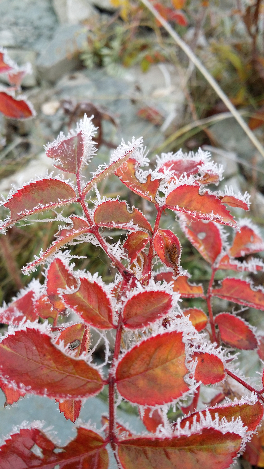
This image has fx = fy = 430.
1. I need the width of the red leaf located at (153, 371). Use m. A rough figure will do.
roughly 0.02 m
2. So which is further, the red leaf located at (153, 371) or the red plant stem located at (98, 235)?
the red plant stem
